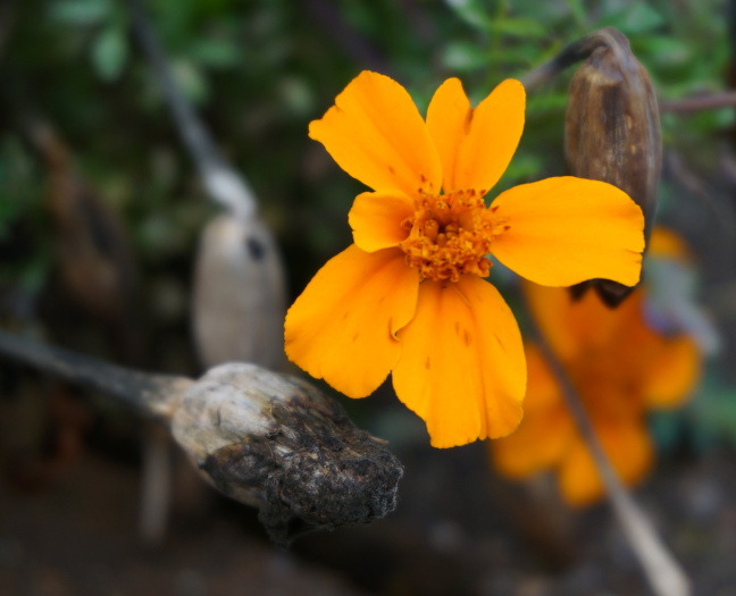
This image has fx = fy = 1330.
Q: The dried brown husk at (615, 132) — how long is it? Measure in centimetres. Use a full sentence.
A: From one end to the other, the dried brown husk at (615, 132) is roughly 2.5 cm.
Q: Give me the width of the dried brown husk at (615, 132), please. Measure in centimetres. Use a full sentence.
A: The estimated width of the dried brown husk at (615, 132) is 0.9 cm.
Q: How far is the orange flower at (445, 255) from where the picture was taken? Measure in centimetres. Use a full sentence.
A: The camera is separated from the orange flower at (445, 255) by 12.4 cm.
Q: Can you estimate how wide the orange petal at (461, 362) actually is? Measure in centimetres. Use a full sentence.
A: The orange petal at (461, 362) measures 1.2 cm across.
